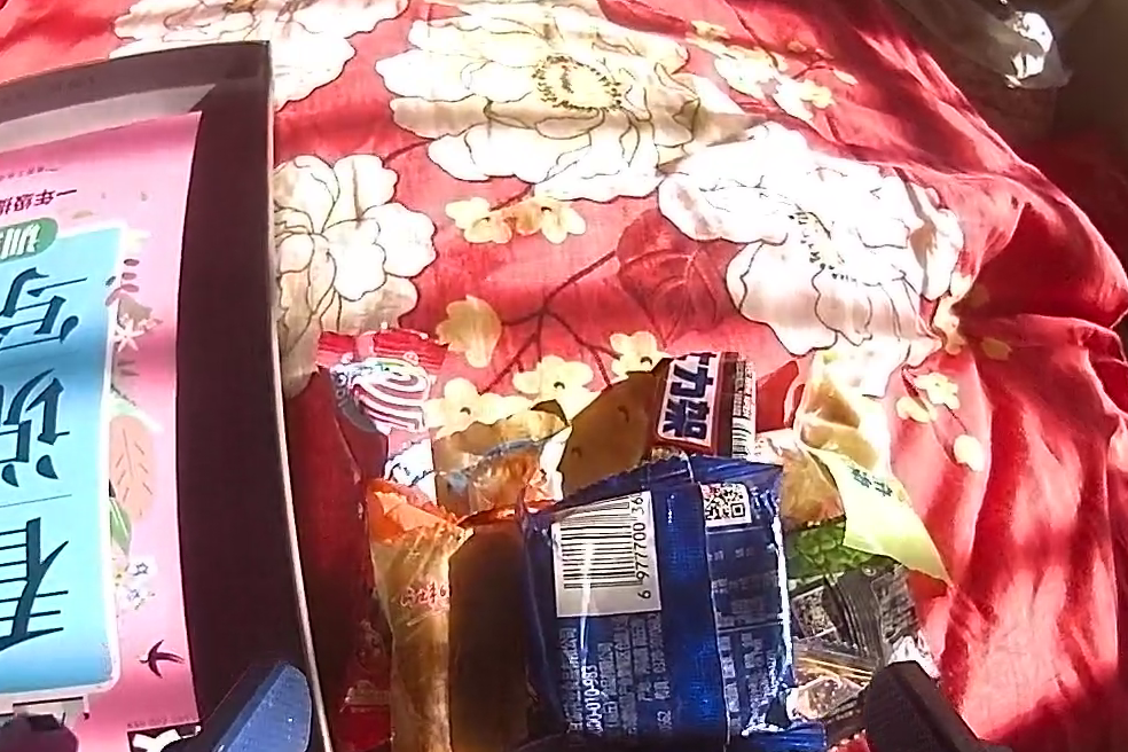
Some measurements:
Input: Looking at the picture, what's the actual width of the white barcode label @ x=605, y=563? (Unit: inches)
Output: 0.8 in
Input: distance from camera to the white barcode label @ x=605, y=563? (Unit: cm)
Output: 14.1 cm
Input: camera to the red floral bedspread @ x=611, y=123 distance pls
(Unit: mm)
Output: 279 mm
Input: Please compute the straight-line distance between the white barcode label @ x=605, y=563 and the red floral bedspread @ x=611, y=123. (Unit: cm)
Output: 21.7 cm
